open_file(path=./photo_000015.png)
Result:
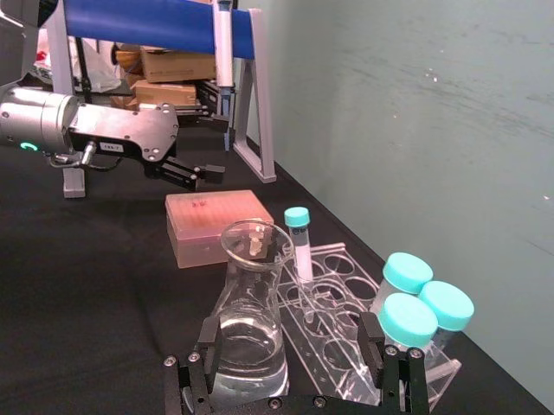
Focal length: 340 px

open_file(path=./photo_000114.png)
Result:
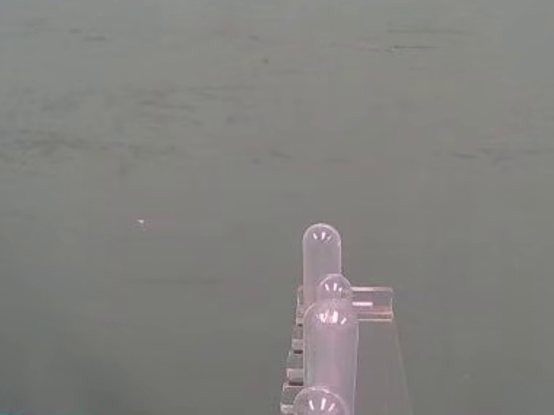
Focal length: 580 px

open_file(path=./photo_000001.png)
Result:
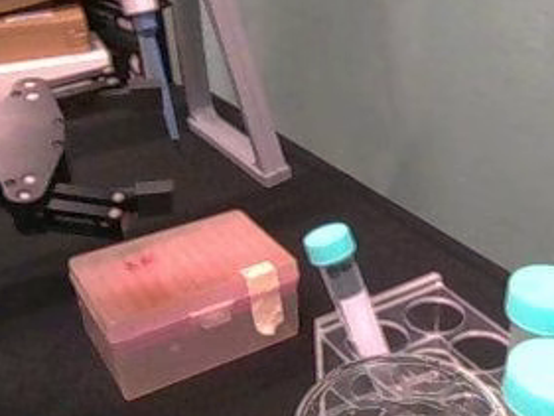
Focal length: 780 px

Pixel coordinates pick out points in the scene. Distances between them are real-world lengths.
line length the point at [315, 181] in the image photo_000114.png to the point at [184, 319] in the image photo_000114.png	10.9 inches
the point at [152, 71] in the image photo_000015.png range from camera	66.1 inches
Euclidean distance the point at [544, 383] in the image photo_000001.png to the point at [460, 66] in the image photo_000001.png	33.6 inches
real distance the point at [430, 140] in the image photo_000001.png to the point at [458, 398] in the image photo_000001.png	41.0 inches
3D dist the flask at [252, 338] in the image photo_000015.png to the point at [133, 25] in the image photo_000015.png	16.8 inches
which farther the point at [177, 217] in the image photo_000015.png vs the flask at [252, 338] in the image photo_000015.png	the point at [177, 217] in the image photo_000015.png
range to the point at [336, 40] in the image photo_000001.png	51.5 inches
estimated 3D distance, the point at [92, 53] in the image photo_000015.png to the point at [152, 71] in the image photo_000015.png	22.3 inches
